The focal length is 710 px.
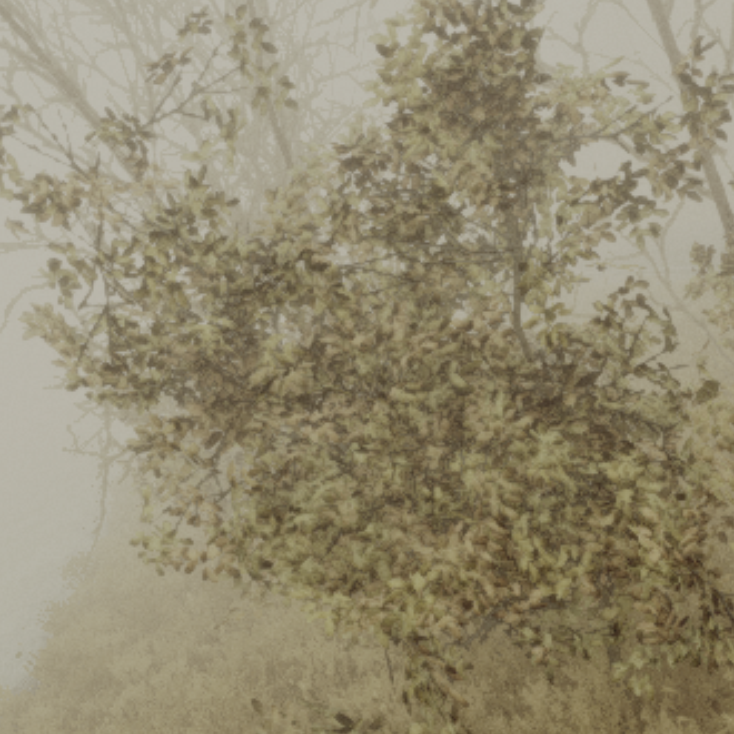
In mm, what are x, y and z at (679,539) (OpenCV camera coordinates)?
(1801, 983, 4477)

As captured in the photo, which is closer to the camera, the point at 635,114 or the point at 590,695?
the point at 635,114

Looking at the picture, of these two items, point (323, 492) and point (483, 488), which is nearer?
point (323, 492)

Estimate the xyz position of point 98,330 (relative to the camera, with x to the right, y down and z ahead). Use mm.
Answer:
(-1691, -239, 4309)

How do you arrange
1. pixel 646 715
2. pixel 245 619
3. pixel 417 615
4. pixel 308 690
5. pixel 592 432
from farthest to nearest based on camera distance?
1. pixel 245 619
2. pixel 308 690
3. pixel 646 715
4. pixel 592 432
5. pixel 417 615

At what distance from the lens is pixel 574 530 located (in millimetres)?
5018

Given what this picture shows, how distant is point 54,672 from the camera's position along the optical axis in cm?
900

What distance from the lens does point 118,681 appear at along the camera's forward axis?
8.36m

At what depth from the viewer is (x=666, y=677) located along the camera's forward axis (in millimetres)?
5348

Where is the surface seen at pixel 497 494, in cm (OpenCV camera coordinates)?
(79, 79, 470)

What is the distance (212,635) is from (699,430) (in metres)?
6.80

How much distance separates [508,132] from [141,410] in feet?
9.81

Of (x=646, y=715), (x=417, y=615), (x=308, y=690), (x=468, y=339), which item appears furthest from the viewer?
(x=308, y=690)

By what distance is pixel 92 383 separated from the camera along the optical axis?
411cm

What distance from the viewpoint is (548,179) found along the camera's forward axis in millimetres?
5009

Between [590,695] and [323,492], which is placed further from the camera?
[590,695]

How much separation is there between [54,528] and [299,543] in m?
18.9

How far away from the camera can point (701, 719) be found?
5630 millimetres

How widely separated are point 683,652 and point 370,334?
2574mm

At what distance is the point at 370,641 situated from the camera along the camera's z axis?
302 inches
